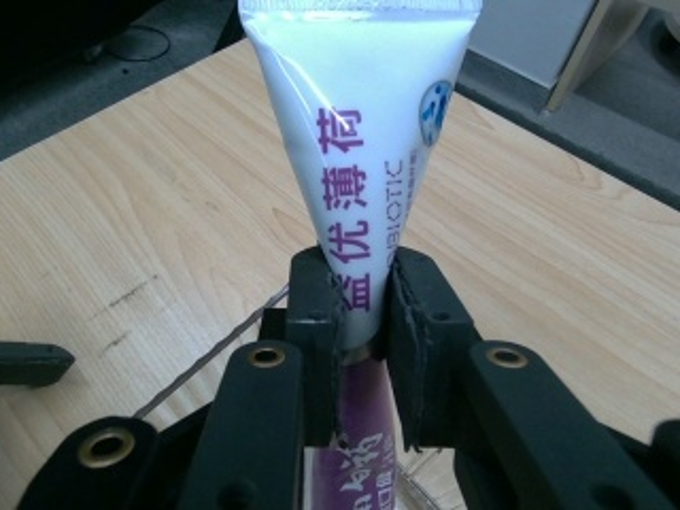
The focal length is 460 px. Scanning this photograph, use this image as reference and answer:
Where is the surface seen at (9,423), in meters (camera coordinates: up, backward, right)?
(-0.078, -0.204, -0.152)

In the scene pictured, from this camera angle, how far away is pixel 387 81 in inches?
2.80

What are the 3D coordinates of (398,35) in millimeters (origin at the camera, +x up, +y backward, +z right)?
(33, -70, 9)

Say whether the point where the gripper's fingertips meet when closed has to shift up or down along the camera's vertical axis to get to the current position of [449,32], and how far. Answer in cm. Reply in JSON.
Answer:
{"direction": "up", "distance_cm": 4.1}

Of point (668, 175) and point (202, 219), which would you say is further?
point (668, 175)

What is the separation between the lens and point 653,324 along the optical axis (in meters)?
0.256

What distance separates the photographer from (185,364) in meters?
0.227

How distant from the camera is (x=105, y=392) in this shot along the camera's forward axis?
21.7cm

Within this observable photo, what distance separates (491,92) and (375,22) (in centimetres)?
141.9

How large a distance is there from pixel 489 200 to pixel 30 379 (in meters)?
0.272

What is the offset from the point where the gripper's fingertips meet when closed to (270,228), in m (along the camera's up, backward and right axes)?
(0.022, -0.162, -0.045)

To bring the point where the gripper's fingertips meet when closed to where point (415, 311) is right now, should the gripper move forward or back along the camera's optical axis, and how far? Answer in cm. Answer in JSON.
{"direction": "back", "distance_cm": 3.4}

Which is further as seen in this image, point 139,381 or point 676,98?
point 676,98

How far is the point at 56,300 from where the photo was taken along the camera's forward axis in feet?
0.789

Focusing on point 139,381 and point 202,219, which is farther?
point 202,219

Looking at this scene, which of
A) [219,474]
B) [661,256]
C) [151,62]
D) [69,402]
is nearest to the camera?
[219,474]

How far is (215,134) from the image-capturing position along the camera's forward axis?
32.0 centimetres

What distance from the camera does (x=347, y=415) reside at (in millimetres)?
92

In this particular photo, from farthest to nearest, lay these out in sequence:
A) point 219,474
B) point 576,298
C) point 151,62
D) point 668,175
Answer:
point 151,62, point 668,175, point 576,298, point 219,474

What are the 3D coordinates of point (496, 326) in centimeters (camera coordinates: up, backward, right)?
(-3.8, -24.9, 8.3)

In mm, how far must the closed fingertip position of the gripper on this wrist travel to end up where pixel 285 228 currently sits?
168

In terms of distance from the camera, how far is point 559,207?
30.1 cm

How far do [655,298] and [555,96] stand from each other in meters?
1.181

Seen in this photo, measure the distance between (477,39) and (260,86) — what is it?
1.161 metres

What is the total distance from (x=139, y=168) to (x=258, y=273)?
0.116m

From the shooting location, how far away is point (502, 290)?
262mm

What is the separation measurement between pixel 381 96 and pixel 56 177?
0.950 feet
